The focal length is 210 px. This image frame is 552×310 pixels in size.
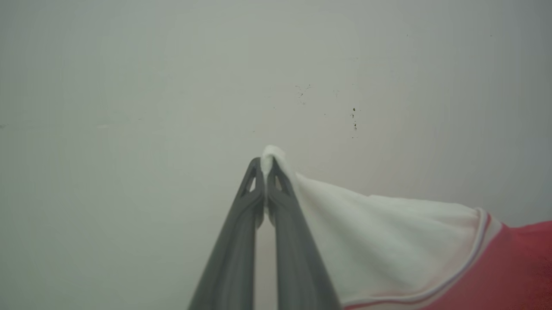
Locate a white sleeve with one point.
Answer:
(379,240)

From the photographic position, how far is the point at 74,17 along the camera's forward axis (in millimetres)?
332
